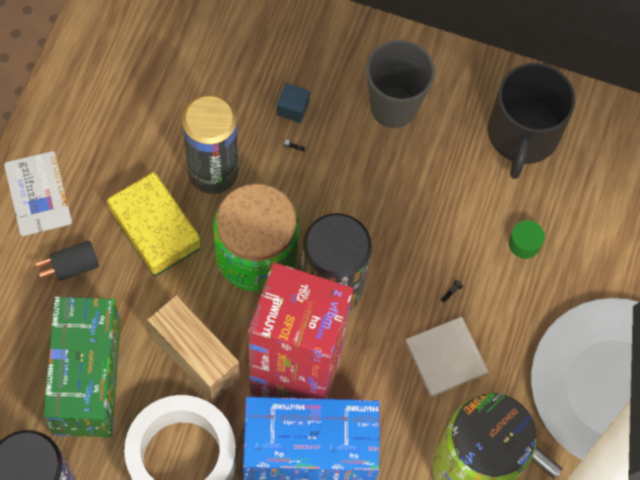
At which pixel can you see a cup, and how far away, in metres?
(398,80), 1.583 metres

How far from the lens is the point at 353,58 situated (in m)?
1.612

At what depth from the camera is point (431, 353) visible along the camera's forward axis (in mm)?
1484

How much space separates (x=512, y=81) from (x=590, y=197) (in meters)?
0.149

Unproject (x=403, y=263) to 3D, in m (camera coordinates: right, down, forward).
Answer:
(0.087, 0.024, 1.528)

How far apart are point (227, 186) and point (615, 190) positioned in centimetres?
41.2

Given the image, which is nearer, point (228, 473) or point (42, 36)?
point (228, 473)

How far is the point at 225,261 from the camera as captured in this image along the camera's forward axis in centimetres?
145.9

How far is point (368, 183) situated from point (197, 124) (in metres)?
0.221

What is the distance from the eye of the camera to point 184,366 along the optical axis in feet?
4.752

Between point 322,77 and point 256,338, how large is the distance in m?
0.411

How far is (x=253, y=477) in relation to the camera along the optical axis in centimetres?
140.5

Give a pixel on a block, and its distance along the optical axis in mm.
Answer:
(194, 348), 1424 mm

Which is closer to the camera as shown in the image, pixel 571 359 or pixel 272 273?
pixel 272 273

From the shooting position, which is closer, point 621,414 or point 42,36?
point 621,414

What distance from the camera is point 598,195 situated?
1.564 metres

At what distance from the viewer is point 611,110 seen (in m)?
1.601

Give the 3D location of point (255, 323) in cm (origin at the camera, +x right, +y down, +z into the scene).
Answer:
(-5.6, 7.2, 127.6)

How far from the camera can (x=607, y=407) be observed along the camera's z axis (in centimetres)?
147.6
